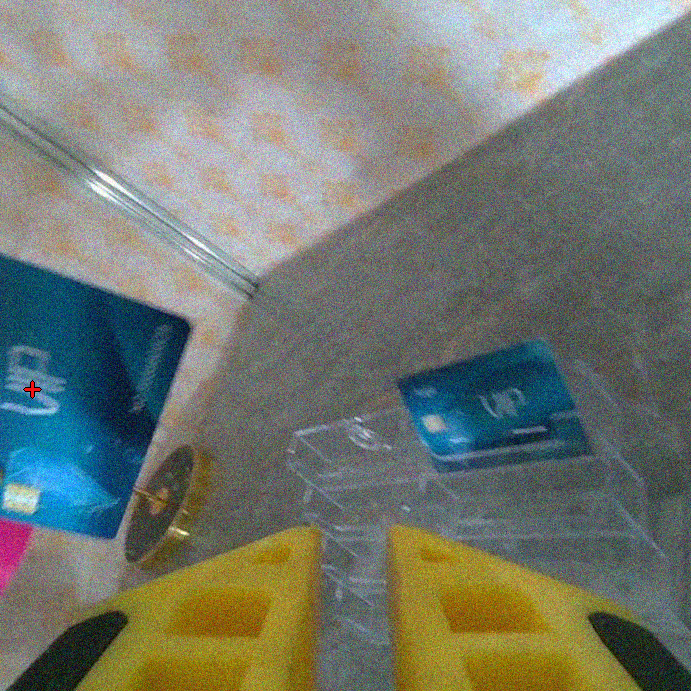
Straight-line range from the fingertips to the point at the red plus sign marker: 8.7 centimeters.
